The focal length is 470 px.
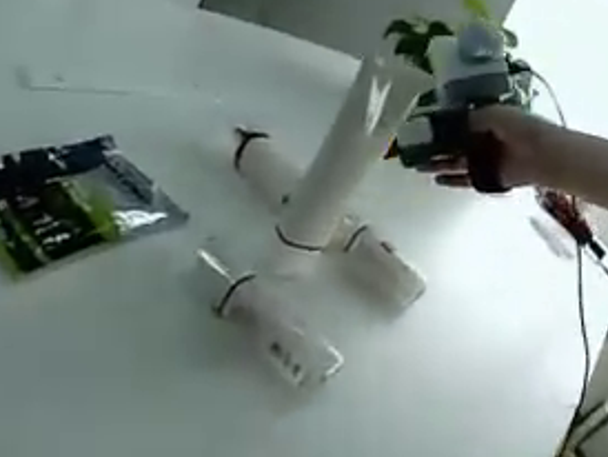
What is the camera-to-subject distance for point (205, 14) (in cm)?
106.9

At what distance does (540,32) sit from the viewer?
7.175 ft

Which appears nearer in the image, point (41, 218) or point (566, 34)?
point (41, 218)

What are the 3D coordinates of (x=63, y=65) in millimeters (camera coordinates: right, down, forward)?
(-278, -203, 484)

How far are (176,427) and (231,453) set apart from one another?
0.108 feet

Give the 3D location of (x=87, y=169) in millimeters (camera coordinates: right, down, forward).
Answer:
(-170, -50, 343)

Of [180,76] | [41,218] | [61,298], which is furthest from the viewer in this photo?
[180,76]

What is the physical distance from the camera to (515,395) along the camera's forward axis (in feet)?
1.340

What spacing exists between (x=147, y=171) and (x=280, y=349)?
8.04 inches

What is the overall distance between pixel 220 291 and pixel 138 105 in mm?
288

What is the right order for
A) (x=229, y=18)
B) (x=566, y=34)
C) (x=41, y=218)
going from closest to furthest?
(x=41, y=218) → (x=229, y=18) → (x=566, y=34)

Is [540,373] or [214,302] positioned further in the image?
[540,373]

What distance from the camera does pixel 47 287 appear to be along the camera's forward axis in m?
0.242

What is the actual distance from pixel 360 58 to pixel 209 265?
9.323ft

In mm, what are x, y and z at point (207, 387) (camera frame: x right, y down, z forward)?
(-53, 89, 249)

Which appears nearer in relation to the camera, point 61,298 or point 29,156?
point 61,298

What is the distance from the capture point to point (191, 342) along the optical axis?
26.8cm

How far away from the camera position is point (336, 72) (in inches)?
46.24

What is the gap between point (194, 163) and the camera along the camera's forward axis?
0.438 m

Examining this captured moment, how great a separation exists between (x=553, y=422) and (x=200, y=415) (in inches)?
15.06

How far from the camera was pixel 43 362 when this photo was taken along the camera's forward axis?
0.204 meters

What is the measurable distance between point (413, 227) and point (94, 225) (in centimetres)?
39.9

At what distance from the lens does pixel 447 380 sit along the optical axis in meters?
0.370
